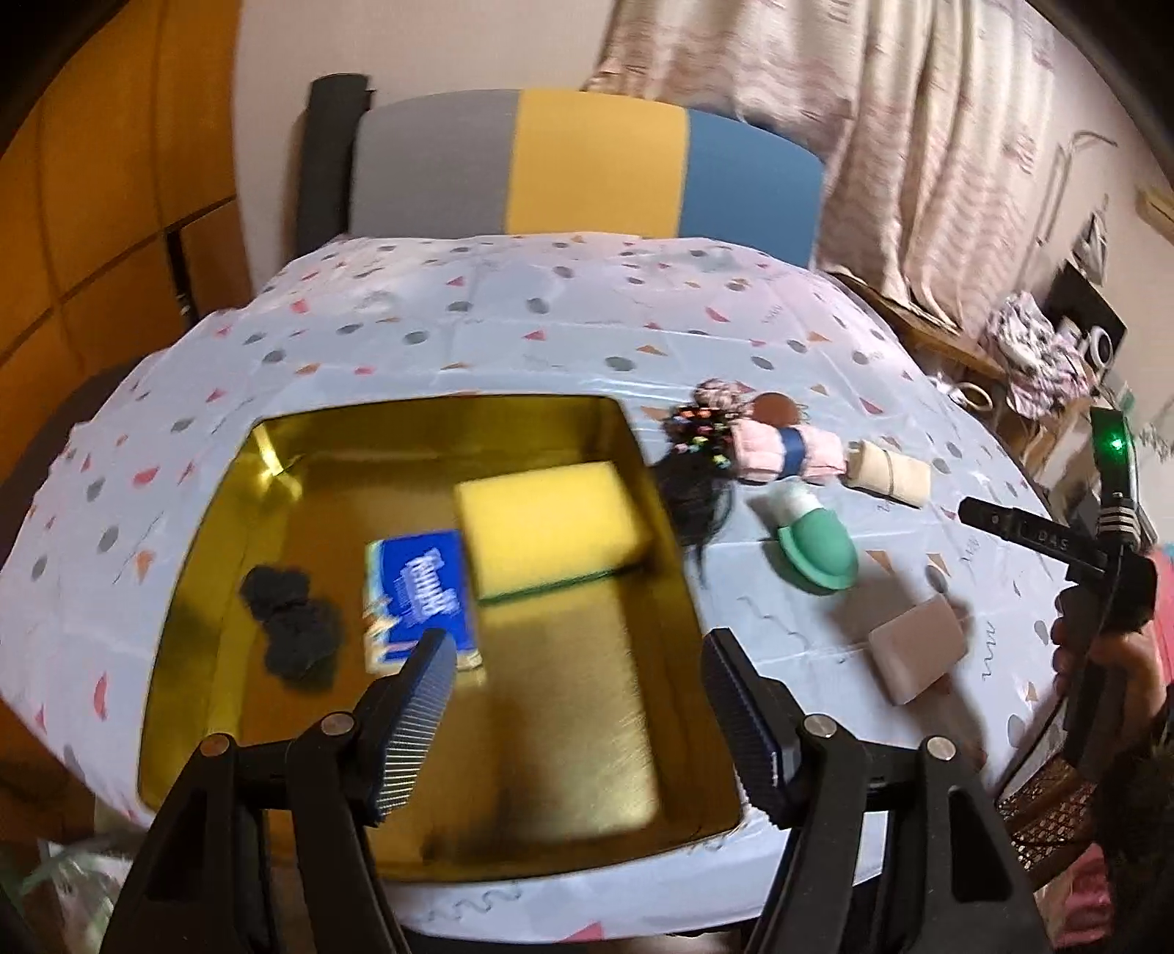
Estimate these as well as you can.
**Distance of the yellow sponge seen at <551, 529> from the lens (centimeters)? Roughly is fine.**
Looks like 25cm.

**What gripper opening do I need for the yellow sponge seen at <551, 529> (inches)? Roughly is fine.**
Close to 4in.

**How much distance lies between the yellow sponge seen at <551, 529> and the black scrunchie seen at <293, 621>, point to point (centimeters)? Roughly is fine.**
Somewhere around 15cm.

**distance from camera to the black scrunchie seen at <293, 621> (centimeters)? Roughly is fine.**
About 20cm.

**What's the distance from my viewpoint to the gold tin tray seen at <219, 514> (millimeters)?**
Approximately 223mm.

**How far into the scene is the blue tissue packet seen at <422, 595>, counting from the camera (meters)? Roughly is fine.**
That's 0.21m.

